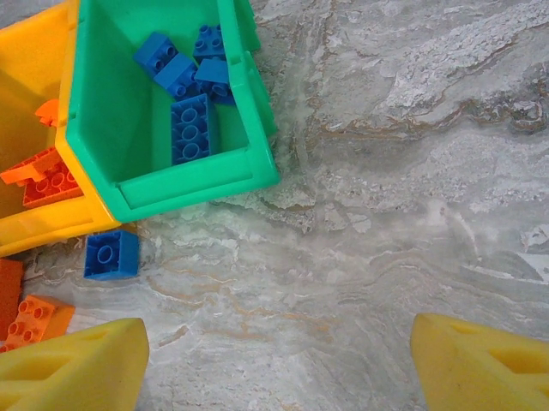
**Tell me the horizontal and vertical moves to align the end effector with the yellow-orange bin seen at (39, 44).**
left: 7.9 inches; up: 3.0 inches

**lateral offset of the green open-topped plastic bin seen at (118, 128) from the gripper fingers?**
left: 4.6 inches

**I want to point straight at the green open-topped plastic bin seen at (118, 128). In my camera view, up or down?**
up

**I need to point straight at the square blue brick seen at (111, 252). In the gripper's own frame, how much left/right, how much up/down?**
left: 4.7 inches; down: 2.4 inches

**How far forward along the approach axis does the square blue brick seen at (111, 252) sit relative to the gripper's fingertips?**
5.3 inches

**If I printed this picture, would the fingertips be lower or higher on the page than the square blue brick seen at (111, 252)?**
lower

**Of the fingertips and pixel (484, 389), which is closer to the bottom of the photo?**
pixel (484, 389)

